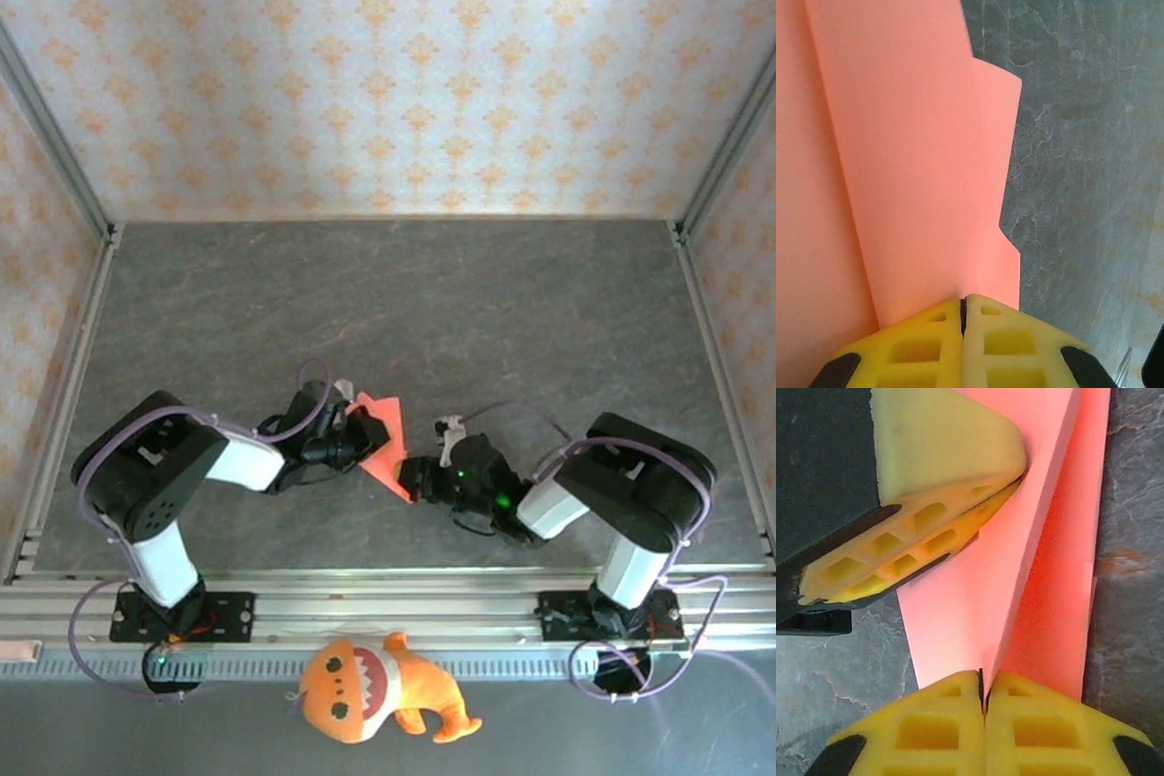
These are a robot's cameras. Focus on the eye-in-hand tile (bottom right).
Query: How far away does the sheet at (1041, 452) sit from the point where this was shot (mm)?
Result: 100 mm
Query: Where does the sheet at (1041, 452) sit laterally compared with the fingertips (mm)?
Result: right: 13 mm
